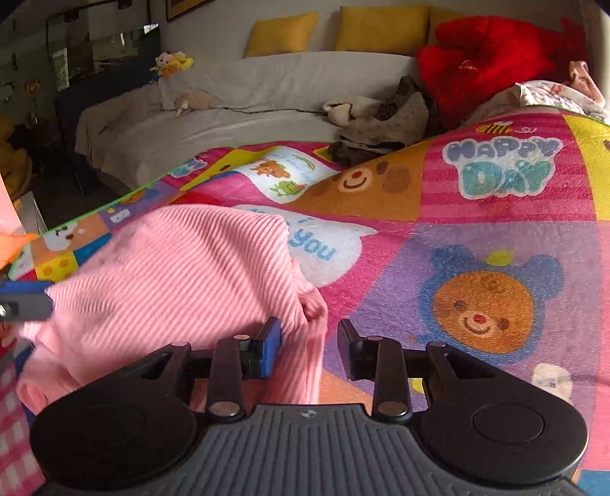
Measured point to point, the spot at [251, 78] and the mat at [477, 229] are 138.0 cm apart.
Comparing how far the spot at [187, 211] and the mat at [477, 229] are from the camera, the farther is the mat at [477, 229].
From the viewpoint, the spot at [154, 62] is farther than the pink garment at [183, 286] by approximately 154.9 cm.
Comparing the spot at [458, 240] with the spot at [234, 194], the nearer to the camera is the spot at [458, 240].
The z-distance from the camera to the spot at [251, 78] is 120.7 cm.
